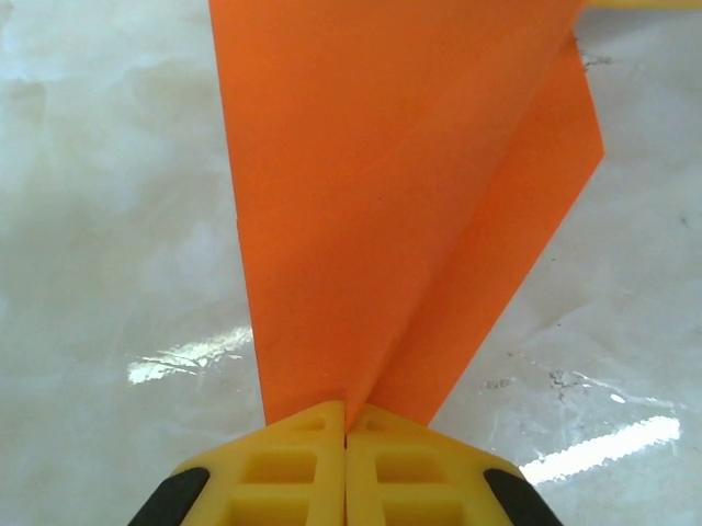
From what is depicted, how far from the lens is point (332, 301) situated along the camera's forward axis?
106mm

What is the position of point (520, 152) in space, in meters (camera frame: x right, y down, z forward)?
(0.044, -0.028, 0.107)

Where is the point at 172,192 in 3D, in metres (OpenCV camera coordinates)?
(-0.044, -0.019, 0.111)

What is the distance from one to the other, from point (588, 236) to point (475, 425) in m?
0.054

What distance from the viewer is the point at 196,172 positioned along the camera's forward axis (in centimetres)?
11.2

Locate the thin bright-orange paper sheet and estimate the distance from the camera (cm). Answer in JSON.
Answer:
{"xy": [362, 197], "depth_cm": 10.8}

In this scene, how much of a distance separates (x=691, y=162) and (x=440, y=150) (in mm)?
62

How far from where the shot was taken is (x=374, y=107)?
110 millimetres

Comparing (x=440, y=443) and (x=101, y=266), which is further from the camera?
(x=101, y=266)

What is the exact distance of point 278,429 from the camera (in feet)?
0.255

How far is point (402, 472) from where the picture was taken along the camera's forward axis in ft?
0.234

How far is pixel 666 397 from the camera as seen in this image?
10.0 cm

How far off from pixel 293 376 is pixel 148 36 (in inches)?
3.86

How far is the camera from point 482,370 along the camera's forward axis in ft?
0.340

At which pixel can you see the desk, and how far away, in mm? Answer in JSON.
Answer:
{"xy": [99, 220], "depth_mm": 111}

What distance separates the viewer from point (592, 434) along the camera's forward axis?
0.101 m
